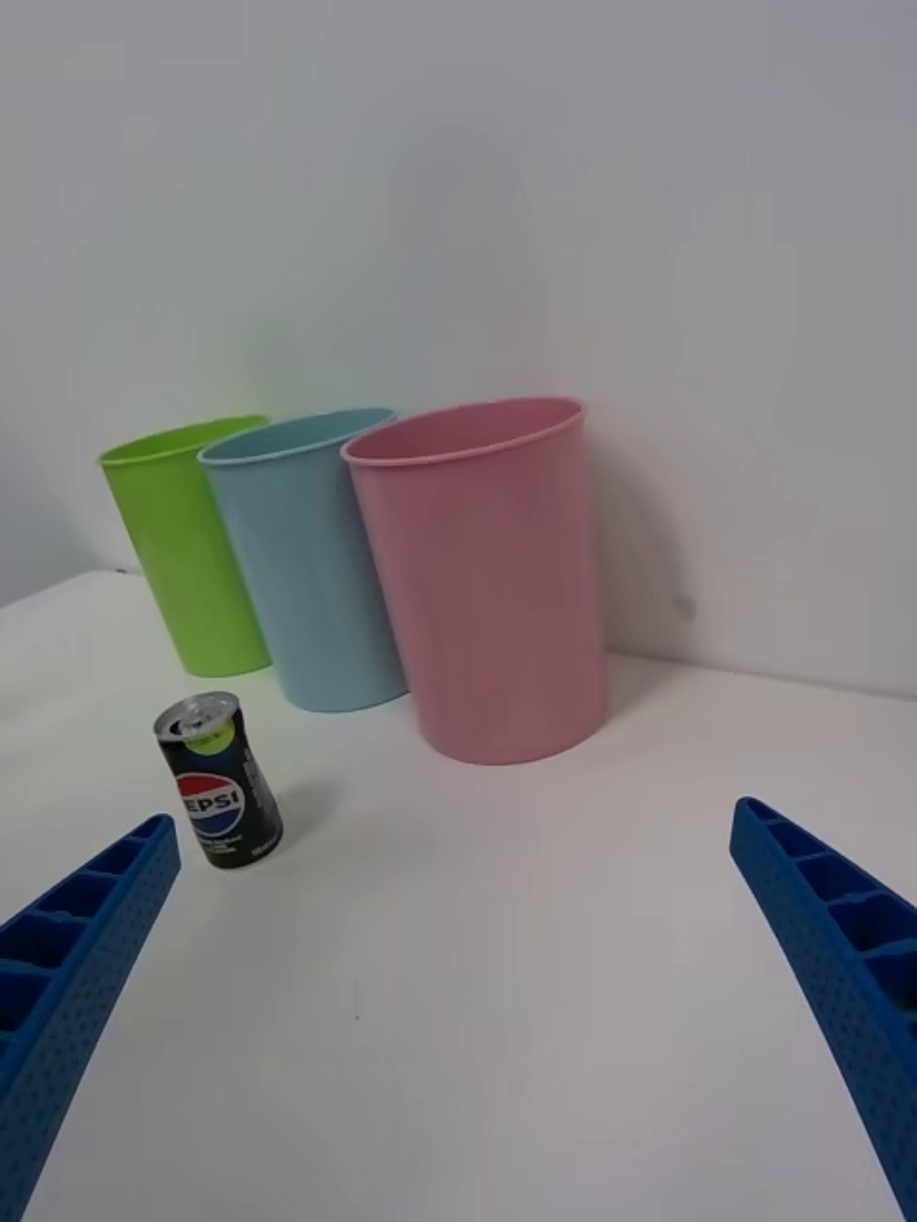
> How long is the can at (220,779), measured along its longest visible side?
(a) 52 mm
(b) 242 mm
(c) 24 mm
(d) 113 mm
(d)
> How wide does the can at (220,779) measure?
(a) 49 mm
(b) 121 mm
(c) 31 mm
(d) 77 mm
(a)
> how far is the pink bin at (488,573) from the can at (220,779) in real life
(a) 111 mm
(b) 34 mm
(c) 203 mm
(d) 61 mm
(c)
